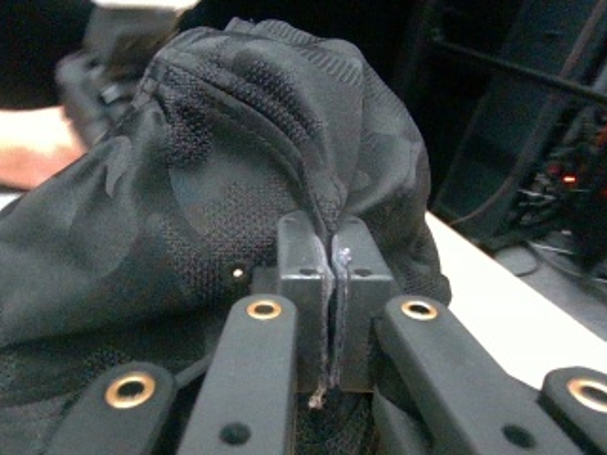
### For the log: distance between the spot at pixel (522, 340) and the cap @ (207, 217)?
0.51 m

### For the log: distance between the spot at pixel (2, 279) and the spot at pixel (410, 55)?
1.63 m

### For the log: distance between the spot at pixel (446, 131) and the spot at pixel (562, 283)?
0.86 m

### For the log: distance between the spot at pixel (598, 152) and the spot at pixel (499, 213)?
0.62 m

